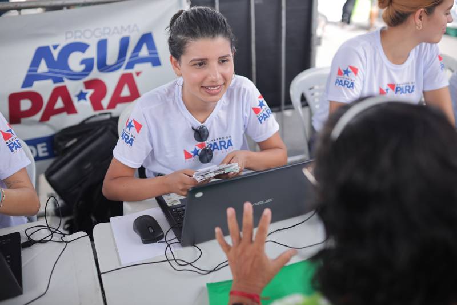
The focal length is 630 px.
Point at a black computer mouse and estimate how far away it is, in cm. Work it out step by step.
Pixel: (148, 229)
Edge pixels: (136, 218), (159, 240)
Apparent size = sqrt((159 - 136)^2 + (240 - 218)^2) = 32 px
Physical size: about 8.3 cm
Distance from the camera = focal length * physical size / apparent size = 630 * 8.3 / 32 = 163.4 cm
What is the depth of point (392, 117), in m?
1.054
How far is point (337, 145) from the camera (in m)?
1.070
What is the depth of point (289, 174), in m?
1.583
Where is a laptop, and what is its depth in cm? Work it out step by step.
Pixel: (235, 195)
Edge pixels: (167, 219), (310, 183)
Apparent size = sqrt((310 - 167)^2 + (219 - 183)^2) = 147 px
Physical size: about 36.7 cm
Distance from the camera = focal length * physical size / apparent size = 630 * 36.7 / 147 = 157.3 cm
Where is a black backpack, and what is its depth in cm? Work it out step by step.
Pixel: (84, 171)
Edge pixels: (82, 230), (87, 119)
Apparent size = sqrt((87 - 82)^2 + (230 - 119)^2) = 111 px
Physical size: about 42.7 cm
Distance from the camera = focal length * physical size / apparent size = 630 * 42.7 / 111 = 242.4 cm
